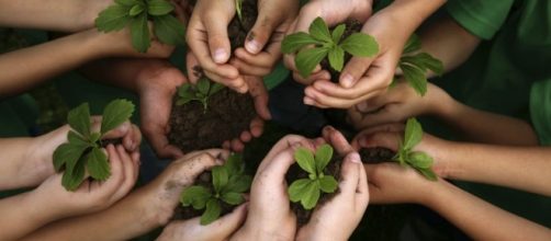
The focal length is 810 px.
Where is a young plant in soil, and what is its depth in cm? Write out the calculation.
Location: (88, 144)
Opposite edges: (63, 185), (115, 100)
Size in the image = sqrt((115 - 63)**2 + (185 - 100)**2) = 100 px
Actual size ~ 10.4 cm
Distance = focal length * actual size / size in the image = 810 * 10.4 / 100 = 84.2 cm
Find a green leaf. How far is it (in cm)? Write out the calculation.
Location: (139, 33)
Opposite edges: (139, 14), (142, 52)
Size in the image = sqrt((142 - 139)**2 + (52 - 14)**2) = 38 px
Actual size ~ 4.2 cm
Distance = focal length * actual size / size in the image = 810 * 4.2 / 38 = 89.5 cm
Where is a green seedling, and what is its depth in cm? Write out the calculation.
Location: (326, 46)
Opposite edges: (281, 49), (378, 44)
Size in the image = sqrt((378 - 281)**2 + (49 - 44)**2) = 97 px
Actual size ~ 9.7 cm
Distance = focal length * actual size / size in the image = 810 * 9.7 / 97 = 81.0 cm
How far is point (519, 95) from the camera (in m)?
0.96
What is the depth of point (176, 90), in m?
0.96
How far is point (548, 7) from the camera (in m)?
0.87
